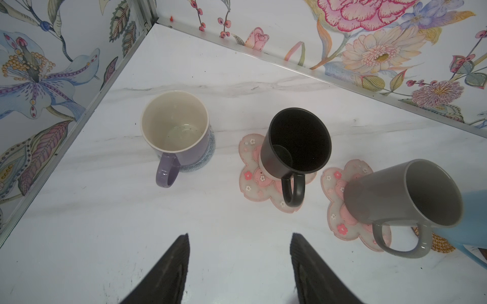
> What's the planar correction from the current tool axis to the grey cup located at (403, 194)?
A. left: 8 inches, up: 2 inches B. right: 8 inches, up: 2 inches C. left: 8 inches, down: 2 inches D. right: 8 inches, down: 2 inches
D
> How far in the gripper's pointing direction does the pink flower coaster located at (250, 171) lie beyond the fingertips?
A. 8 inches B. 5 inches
A
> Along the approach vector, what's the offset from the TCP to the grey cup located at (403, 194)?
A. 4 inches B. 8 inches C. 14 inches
A
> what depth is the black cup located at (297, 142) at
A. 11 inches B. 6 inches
A
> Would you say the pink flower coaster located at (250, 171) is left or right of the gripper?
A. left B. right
B
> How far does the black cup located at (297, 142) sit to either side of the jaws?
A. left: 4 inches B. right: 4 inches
B
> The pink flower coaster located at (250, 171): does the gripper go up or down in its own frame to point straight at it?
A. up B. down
B
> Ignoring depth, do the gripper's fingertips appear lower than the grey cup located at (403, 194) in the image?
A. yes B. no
A
